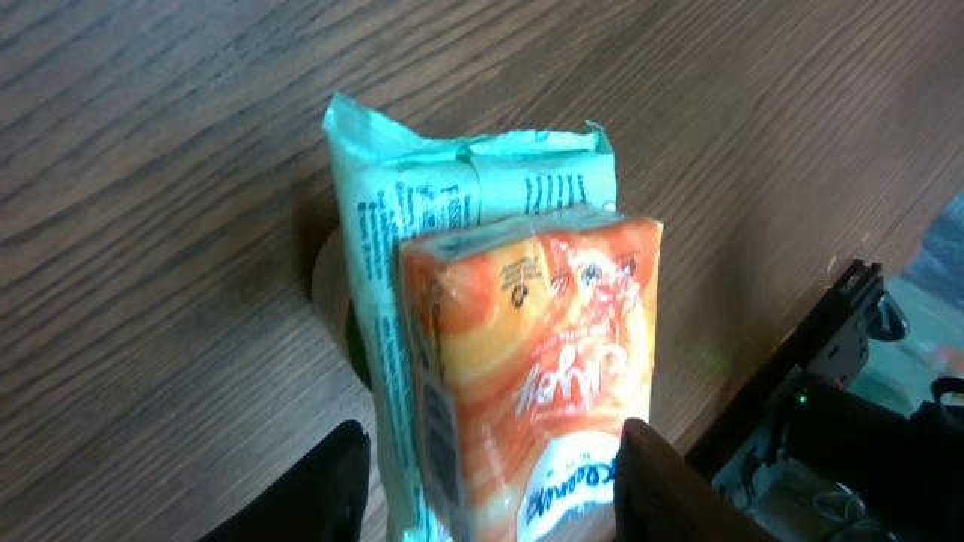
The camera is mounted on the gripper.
The pale green packet lies to the gripper's left.
The z-distance from the camera to the pale green packet is 10.5 centimeters.
